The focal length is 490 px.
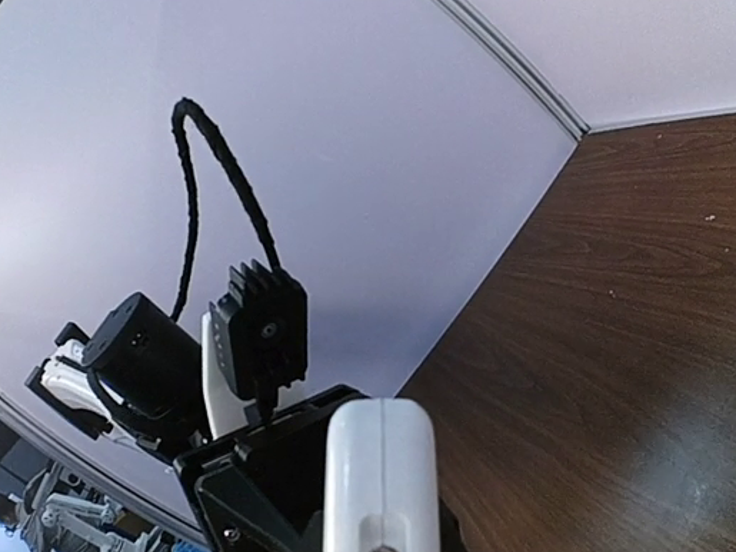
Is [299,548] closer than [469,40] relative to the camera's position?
Yes

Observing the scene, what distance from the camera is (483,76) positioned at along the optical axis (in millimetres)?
781

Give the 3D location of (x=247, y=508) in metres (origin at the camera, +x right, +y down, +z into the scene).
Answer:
(-0.046, 0.090, 0.169)

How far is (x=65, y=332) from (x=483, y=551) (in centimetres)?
49.2

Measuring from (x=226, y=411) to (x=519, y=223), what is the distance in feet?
2.328

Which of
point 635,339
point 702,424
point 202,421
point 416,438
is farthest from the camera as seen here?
point 635,339

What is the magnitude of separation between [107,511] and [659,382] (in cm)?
138.6

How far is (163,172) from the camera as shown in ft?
2.222

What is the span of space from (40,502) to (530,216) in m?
1.048

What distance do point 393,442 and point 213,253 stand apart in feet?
2.226

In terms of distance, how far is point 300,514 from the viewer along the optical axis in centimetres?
20.9

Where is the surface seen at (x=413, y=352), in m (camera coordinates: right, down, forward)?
(0.076, 0.128, 0.805)

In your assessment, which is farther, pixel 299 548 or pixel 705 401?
pixel 705 401

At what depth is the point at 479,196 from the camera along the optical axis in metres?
0.802

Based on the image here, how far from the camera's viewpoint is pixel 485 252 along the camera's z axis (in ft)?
2.676

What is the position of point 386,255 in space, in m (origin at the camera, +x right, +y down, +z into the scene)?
(0.030, -0.033, 0.775)

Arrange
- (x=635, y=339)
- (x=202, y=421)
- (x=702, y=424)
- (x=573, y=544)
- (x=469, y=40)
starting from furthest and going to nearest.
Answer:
(x=469, y=40), (x=635, y=339), (x=573, y=544), (x=702, y=424), (x=202, y=421)

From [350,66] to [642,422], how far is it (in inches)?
25.33

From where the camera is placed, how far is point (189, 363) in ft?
0.851

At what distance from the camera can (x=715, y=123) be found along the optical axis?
491 mm

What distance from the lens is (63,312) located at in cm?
66.1

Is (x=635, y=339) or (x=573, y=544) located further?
(x=635, y=339)

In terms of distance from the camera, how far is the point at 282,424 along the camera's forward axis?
216mm
